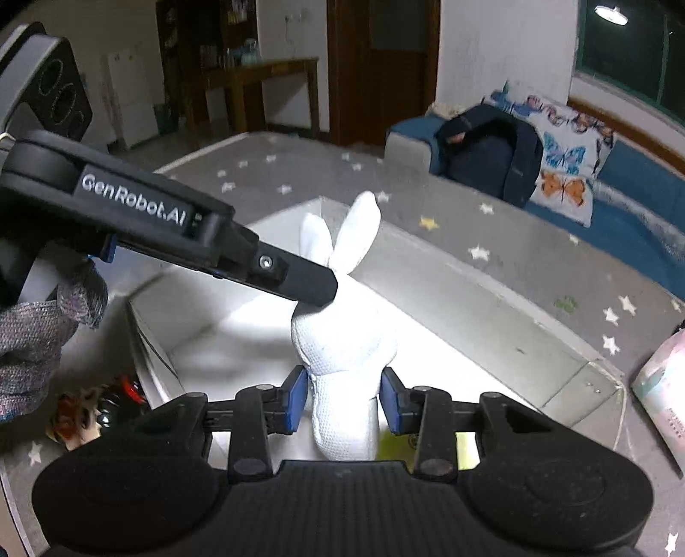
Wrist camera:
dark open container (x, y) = No dark open container in this image.
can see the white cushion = Yes.
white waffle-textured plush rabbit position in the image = (343, 343)
